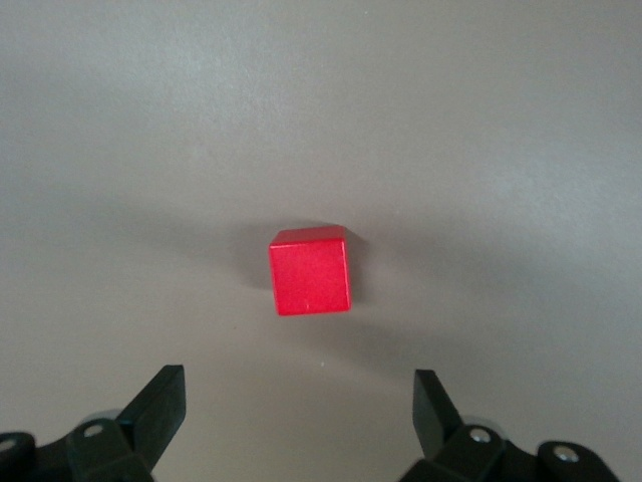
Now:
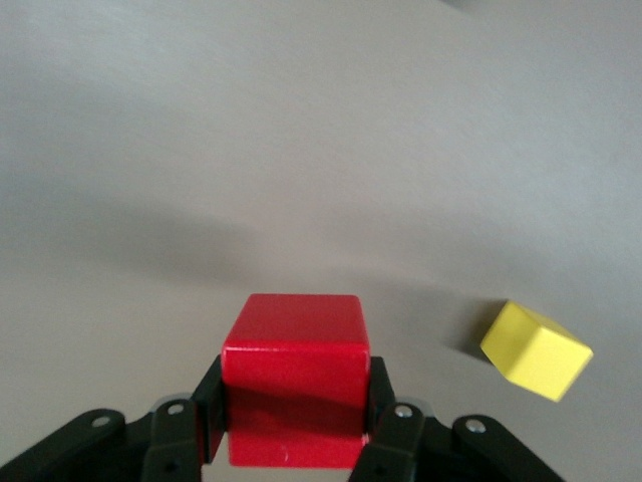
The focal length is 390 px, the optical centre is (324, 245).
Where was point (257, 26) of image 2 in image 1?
[604, 217]
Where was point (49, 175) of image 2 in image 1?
[378, 343]
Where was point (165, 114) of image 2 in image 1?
[500, 293]
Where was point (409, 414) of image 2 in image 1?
on the gripper
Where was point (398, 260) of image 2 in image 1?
out of view
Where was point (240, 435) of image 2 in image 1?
moved
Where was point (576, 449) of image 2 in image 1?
out of view
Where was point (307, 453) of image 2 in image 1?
moved
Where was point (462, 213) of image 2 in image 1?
out of view
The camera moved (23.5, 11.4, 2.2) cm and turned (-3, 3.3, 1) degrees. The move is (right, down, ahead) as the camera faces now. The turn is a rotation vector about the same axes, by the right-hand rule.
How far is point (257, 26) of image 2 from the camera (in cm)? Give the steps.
Same point in image 1: (604, 217)
Lens distortion: small
With the camera's turn undone = (604, 217) rotated by (3, -3.3, -1) degrees = (572, 193)
Disparity in x = 572 - 257 = 315 px
Pixels from centre = 572 - 324 = 248 px
Depth = (focal length * move right - pixels from centre * move ahead) / disparity = (390 * 23.5 - 248 * 2.2) / 315 = (9165 - 545.6) / 315 = 8619.4 / 315 = 27.4 cm
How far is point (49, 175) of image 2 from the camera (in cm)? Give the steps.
Same point in image 1: (378, 343)
Lens distortion: small
With the camera's turn undone = (378, 343) rotated by (3, -3.3, -1) degrees = (356, 320)
Disparity in x = 356 - 49 = 307 px
Pixels from centre = 356 - 324 = 32 px
Depth = (focal length * move right - pixels from centre * move ahead) / disparity = (390 * 23.5 - 32 * 2.2) / 307 = (9165 - 70.4) / 307 = 9094.6 / 307 = 29.6 cm
